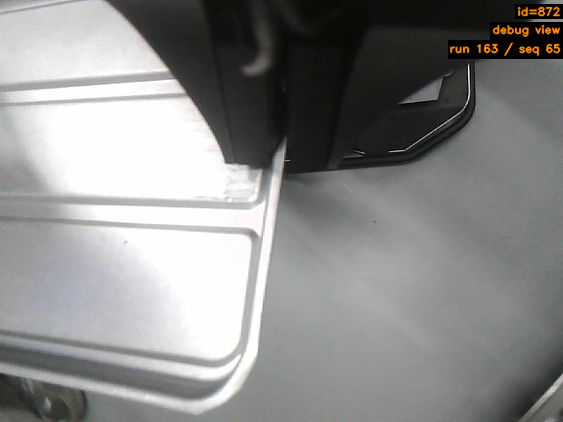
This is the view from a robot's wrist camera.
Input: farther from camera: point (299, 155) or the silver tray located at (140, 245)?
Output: the silver tray located at (140, 245)
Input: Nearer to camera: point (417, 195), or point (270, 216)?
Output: point (270, 216)
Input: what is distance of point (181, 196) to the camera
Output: 15.3 cm
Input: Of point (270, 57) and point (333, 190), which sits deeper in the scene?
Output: point (333, 190)
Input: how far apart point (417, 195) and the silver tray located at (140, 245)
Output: 86.9 cm
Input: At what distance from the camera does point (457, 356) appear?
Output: 92.5 cm
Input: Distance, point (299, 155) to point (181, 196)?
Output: 5.7 cm
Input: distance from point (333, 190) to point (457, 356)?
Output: 44.8 cm
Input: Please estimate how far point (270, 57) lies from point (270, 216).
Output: 6.2 cm
